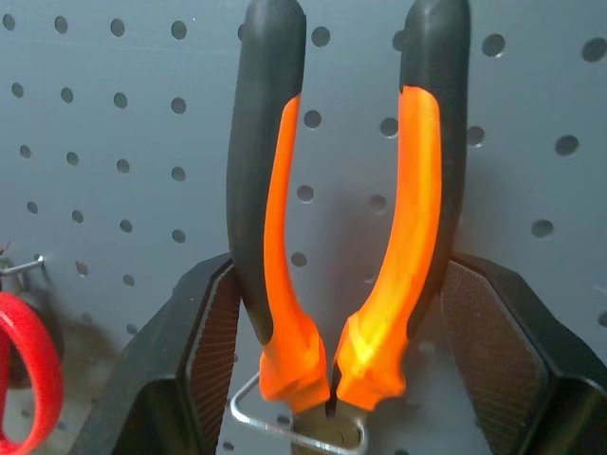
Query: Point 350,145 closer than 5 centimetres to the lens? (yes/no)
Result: no
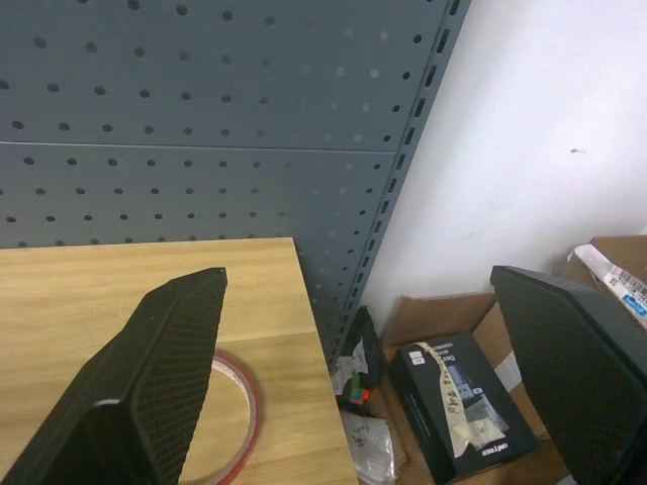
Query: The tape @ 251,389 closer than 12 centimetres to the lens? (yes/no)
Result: no
